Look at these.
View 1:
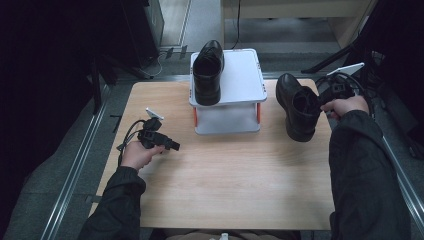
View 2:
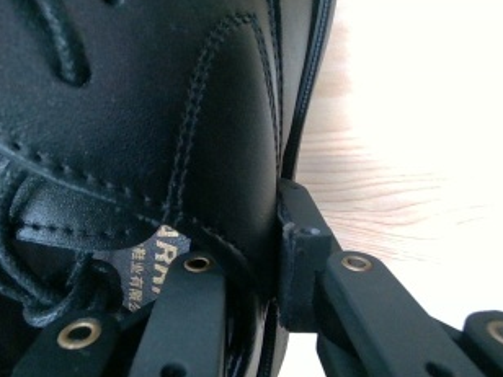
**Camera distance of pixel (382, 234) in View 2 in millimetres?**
231

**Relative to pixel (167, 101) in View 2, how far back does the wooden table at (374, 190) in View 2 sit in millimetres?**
168

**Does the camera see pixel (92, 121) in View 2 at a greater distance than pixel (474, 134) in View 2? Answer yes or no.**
No.

